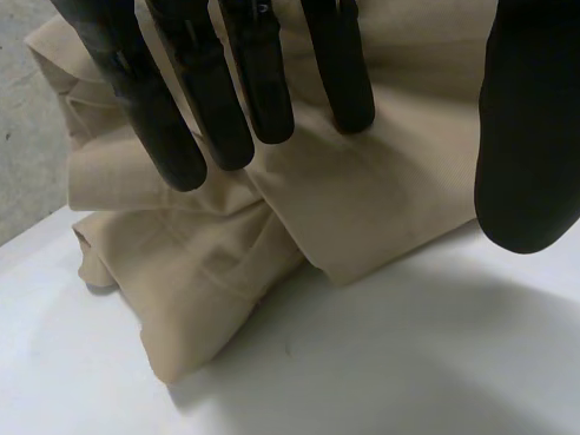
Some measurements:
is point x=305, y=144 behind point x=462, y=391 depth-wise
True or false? True
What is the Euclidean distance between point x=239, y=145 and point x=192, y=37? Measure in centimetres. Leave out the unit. 3.2
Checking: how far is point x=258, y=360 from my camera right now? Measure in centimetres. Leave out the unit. 16.0
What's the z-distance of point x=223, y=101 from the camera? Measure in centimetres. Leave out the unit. 12.7
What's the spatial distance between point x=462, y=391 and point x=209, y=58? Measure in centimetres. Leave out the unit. 10.6
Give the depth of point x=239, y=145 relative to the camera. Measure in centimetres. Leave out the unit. 13.4
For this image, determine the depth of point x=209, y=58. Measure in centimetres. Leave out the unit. 12.0
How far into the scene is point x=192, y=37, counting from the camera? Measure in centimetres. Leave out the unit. 11.6
